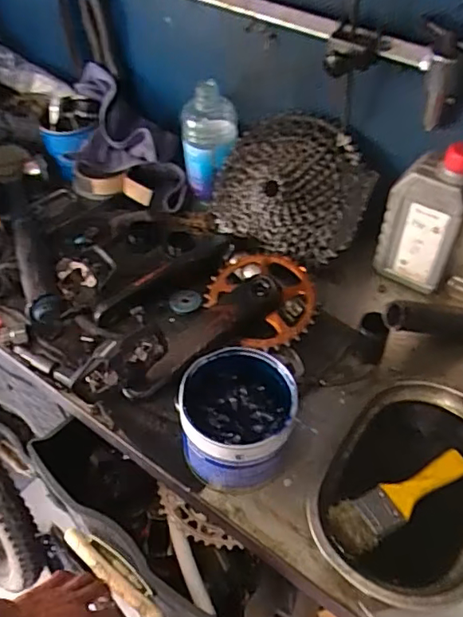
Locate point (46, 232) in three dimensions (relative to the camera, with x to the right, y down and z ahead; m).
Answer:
(-0.247, -0.101, 0.724)

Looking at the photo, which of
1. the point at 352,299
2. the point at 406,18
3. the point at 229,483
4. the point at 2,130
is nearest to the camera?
the point at 229,483

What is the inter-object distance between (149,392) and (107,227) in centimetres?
29.2

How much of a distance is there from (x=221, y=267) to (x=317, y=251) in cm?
11.7

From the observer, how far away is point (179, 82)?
790 mm

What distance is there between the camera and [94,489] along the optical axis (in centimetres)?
63.7

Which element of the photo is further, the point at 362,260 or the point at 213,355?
the point at 362,260

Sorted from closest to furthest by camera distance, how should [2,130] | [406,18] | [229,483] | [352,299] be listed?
1. [229,483]
2. [406,18]
3. [352,299]
4. [2,130]

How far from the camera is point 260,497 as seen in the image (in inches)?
19.43

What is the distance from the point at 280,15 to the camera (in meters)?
0.574

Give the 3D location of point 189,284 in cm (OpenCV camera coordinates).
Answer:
(-5.1, -2.8, 65.5)

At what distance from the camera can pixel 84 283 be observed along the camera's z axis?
641mm

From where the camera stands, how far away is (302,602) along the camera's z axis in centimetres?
75.3

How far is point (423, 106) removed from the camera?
56.8 cm

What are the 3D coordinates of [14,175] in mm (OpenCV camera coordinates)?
(-320, -196, 804)

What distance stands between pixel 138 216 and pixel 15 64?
1.250ft

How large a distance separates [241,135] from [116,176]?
184 mm

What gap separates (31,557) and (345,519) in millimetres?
694

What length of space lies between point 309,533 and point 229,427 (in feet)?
0.385

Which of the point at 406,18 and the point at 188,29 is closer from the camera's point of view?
the point at 406,18

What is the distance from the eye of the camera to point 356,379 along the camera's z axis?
0.580 m

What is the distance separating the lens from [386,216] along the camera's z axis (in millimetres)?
615

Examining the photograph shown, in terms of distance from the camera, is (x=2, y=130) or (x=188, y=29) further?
(x=2, y=130)
